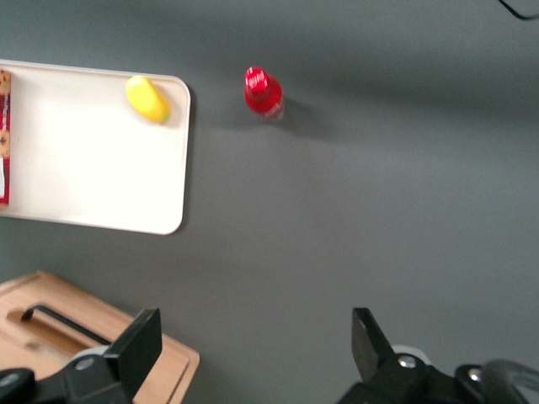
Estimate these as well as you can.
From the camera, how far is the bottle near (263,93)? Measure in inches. around 15.1 inches
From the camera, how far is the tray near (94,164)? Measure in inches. around 22.5 inches
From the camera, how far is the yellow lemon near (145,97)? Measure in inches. around 20.0 inches
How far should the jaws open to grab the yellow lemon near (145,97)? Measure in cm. around 4.7 centimeters
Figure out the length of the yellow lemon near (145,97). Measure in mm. around 85 millimeters
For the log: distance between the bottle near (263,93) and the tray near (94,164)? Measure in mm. around 364 millimeters
